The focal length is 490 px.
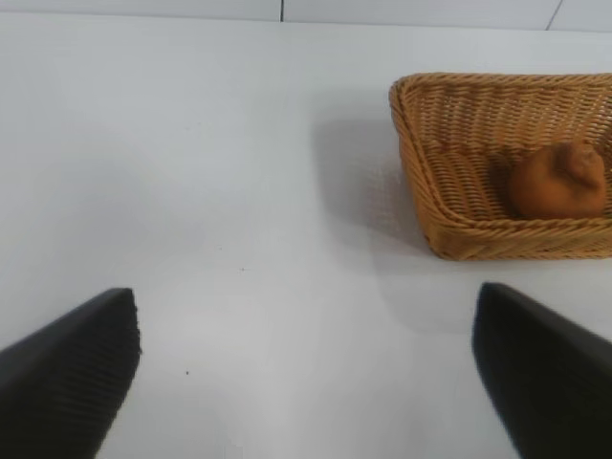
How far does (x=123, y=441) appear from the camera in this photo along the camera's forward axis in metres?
0.331

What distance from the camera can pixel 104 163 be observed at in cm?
48.1

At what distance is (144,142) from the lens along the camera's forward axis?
50.2 cm

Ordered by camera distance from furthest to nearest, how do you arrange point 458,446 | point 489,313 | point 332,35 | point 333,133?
point 332,35 → point 333,133 → point 458,446 → point 489,313

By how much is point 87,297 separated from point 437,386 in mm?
280

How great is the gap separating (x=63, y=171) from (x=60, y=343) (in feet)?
1.411

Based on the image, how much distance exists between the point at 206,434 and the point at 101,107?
1.181ft

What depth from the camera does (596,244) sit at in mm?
420

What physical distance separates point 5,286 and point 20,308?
0.026 metres

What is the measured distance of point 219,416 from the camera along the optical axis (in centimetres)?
34.6

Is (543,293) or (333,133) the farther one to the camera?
(333,133)

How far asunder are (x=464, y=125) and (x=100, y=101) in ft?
1.260

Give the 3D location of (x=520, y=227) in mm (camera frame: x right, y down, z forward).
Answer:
(156, 8, 372)

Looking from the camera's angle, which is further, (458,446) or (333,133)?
(333,133)

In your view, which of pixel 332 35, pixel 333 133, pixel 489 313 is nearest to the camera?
pixel 489 313

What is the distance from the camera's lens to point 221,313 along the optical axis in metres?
0.394

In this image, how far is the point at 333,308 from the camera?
40.5 cm

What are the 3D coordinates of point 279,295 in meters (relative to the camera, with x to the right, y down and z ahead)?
(-0.027, 0.065, 0.409)

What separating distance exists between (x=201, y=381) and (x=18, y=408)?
0.300m

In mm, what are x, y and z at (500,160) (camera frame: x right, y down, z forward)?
(196, -59, 516)

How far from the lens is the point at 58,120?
0.511 meters

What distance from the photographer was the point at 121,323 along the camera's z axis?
0.114 meters

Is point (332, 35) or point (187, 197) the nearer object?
point (187, 197)
